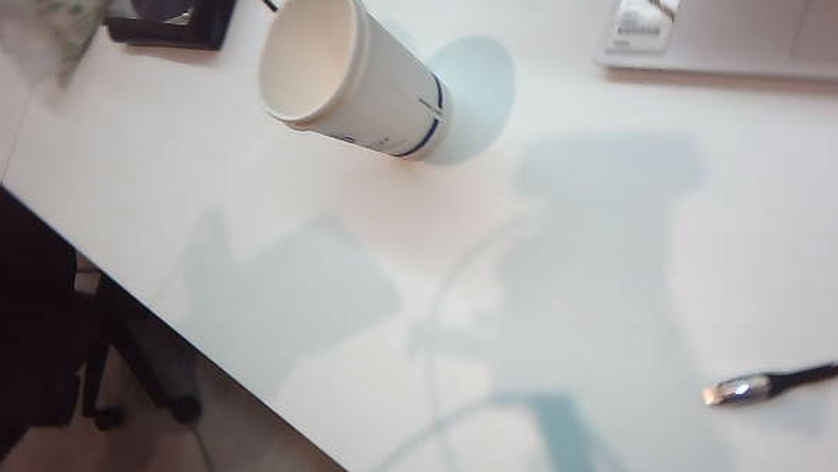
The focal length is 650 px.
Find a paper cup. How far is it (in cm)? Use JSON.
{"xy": [312, 41], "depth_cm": 35.5}
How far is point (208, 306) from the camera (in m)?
0.51
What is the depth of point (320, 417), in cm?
42.2
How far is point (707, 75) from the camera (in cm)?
30.3
